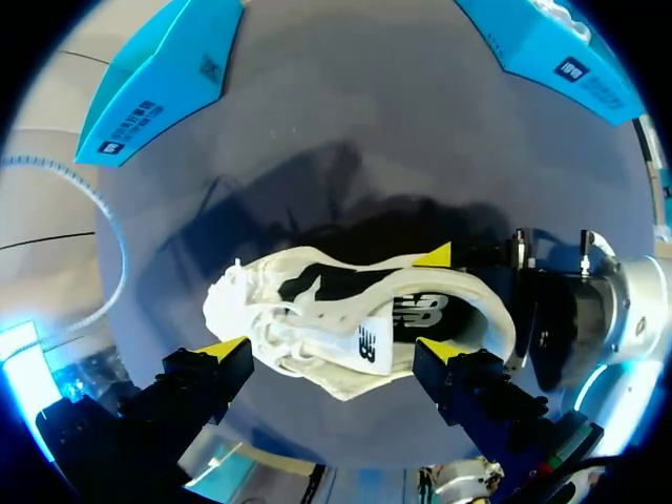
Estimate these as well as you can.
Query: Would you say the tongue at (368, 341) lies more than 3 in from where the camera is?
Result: Yes.
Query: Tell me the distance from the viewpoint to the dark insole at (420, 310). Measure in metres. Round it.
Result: Approximately 0.18 m.
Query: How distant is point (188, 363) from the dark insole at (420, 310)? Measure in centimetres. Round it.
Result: Estimated: 17 cm.
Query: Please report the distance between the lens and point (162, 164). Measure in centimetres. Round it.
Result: About 27 cm.
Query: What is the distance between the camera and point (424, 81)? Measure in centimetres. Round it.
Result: I'd say 18 cm.
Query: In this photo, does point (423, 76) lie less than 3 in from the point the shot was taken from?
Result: No.
